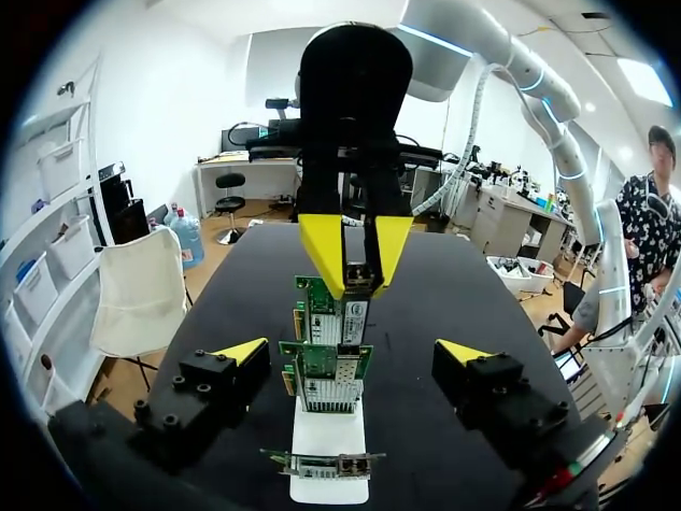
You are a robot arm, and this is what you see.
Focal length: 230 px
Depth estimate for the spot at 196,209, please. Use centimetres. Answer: 238.0 cm
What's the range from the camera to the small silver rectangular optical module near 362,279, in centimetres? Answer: 12.3 cm
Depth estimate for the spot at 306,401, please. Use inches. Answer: 7.2 in
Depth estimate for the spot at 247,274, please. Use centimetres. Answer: 44.6 cm
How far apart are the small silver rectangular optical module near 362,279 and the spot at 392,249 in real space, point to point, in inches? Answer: 1.0 in
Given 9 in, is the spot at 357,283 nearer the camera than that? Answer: Yes
